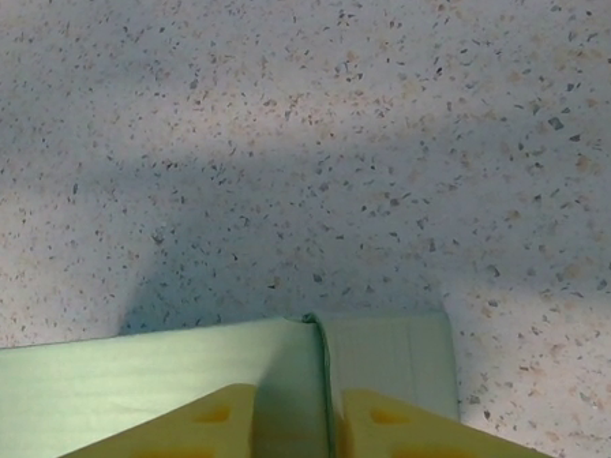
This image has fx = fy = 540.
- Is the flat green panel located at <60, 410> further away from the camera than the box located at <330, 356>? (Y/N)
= Y
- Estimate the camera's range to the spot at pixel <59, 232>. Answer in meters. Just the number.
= 0.272
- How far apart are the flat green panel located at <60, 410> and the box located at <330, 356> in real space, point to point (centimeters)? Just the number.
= 6.5
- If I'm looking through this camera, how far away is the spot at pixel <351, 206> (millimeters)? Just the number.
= 202
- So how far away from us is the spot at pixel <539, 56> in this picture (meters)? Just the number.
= 0.179
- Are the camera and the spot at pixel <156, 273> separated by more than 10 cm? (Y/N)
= Y
